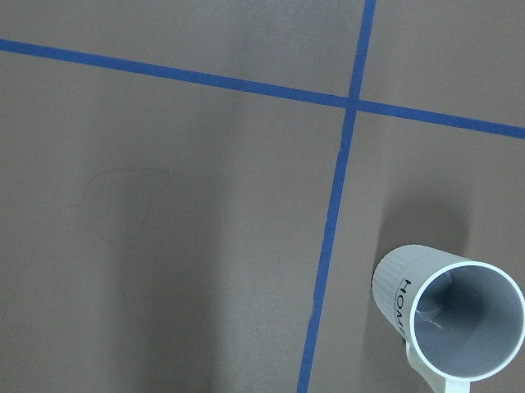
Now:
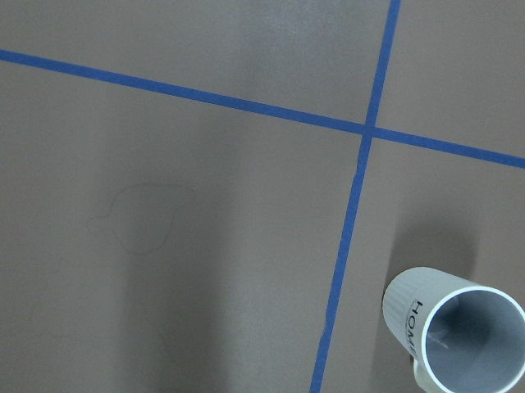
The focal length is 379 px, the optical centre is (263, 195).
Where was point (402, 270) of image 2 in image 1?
[391, 249]
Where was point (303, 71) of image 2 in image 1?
[281, 43]
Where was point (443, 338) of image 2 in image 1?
[435, 317]
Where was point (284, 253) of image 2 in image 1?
[268, 236]
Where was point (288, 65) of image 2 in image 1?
[265, 36]
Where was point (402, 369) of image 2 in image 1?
[394, 351]
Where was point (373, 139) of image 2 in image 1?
[358, 113]
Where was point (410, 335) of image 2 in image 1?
[399, 315]
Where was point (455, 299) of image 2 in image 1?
[447, 276]
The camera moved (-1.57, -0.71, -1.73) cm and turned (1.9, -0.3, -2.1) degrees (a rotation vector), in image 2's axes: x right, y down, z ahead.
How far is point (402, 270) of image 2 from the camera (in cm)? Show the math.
Same point in image 1: (391, 249)
Lens distortion: small
Without the rotation = (391, 249) rotated by (-1.9, 0.3, 2.1) degrees = (392, 267)
Parallax in x = 392 - 402 = -10 px
Pixels from centre = 392 - 263 = 129 px
Depth = (focal length * move right - pixels from centre * move ahead) / parallax = (379 * (-1.57) - 129 * (-1.73)) / (-10) = (-595.03 - (-223.17)) / (-10) = -371.86 / (-10) = 37.2 cm
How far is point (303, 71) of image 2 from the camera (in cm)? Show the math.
Same point in image 1: (281, 43)
Lens distortion: small
Without the rotation = (281, 43) rotated by (-1.9, 0.3, 2.1) degrees = (288, 58)
Parallax in x = 288 - 303 = -15 px
Pixels from centre = 288 - 263 = 25 px
Depth = (focal length * move right - pixels from centre * move ahead) / parallax = (379 * (-1.57) - 25 * (-1.73)) / (-15) = (-595.03 - (-43.25)) / (-15) = -551.78 / (-15) = 36.8 cm
